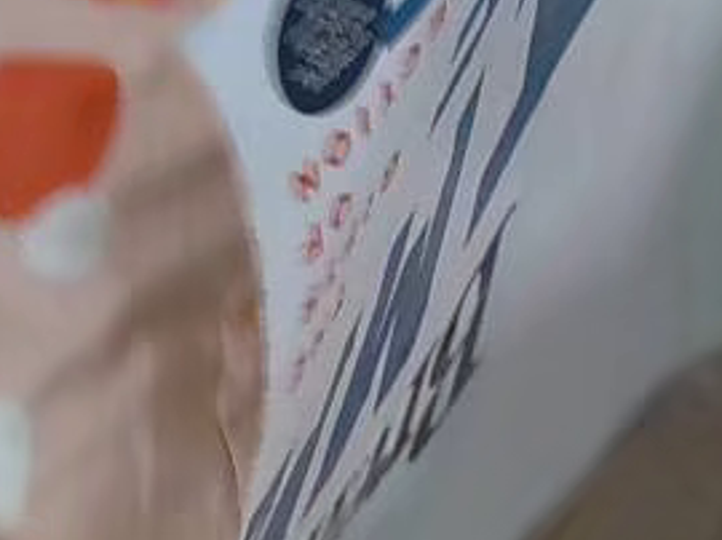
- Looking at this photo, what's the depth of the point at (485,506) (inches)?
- Depth: 2.3 inches.
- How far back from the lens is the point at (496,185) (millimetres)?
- That's 88 millimetres.
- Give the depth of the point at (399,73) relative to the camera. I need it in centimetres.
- Depth: 18.5 centimetres.
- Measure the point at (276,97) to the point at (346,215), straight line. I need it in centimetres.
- ~3.4 centimetres
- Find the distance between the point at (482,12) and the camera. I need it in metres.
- About 0.141 metres from the camera.
